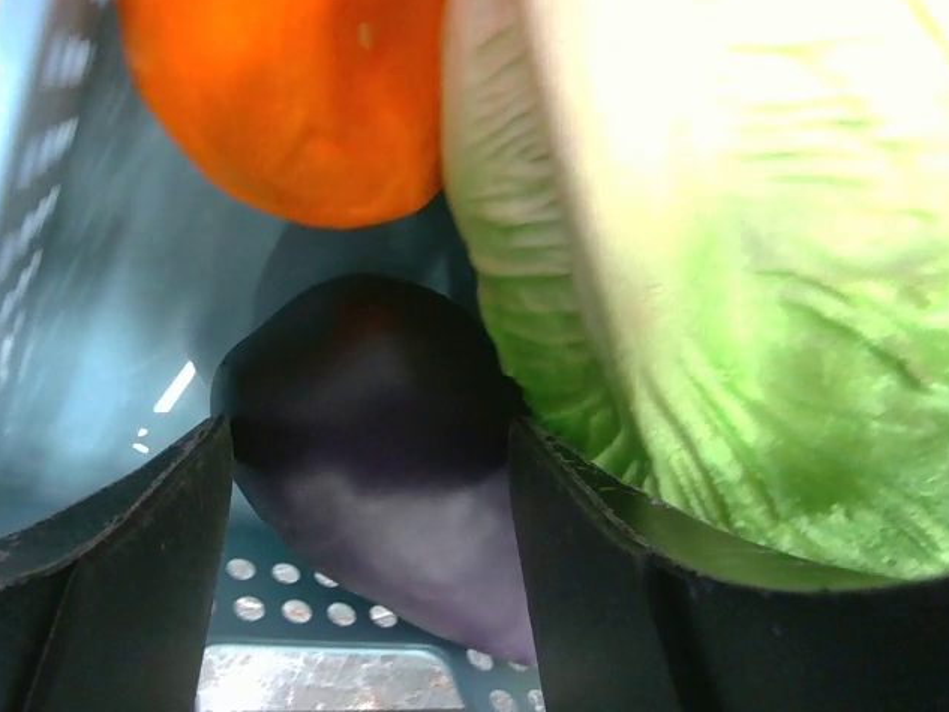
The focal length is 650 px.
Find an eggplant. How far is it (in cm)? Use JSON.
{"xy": [366, 397], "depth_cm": 13.5}
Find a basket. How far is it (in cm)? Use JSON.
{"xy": [110, 273], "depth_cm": 17.0}
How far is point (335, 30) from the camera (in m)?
0.11
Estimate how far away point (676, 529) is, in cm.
8.5
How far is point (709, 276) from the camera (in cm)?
9.7
